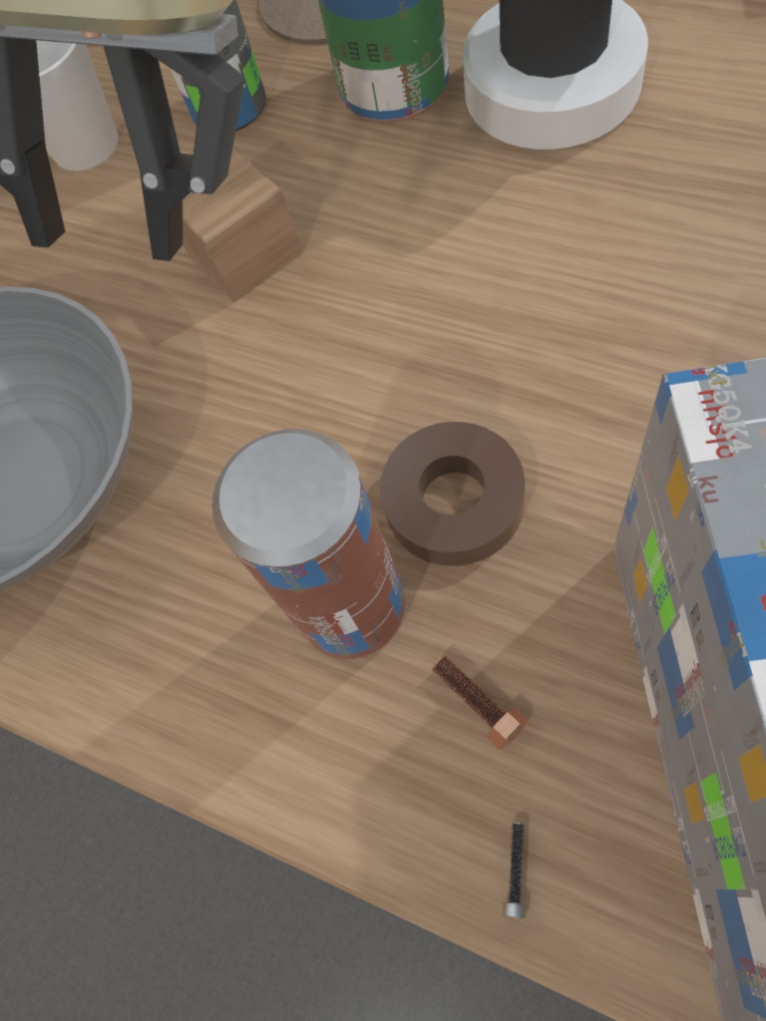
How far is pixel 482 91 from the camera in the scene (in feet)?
1.621

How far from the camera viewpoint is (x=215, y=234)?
451mm

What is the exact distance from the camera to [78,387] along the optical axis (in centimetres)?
46.7

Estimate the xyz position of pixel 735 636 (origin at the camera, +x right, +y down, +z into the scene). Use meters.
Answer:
(0.097, 0.035, 0.228)

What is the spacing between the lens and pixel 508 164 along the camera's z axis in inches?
20.06

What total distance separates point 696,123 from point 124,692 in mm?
462

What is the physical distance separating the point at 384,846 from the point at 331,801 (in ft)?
0.099

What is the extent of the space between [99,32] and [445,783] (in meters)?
0.305

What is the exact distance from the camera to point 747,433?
0.817ft

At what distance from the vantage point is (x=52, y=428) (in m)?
0.473

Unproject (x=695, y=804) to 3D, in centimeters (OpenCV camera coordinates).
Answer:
(11.5, 10.8, 30.5)

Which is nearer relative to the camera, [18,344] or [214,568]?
[214,568]

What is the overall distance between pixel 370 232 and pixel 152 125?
268 mm

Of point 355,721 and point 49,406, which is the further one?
point 49,406

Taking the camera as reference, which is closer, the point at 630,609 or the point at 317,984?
the point at 630,609

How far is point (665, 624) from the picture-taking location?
0.311 metres

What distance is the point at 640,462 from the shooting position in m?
0.312
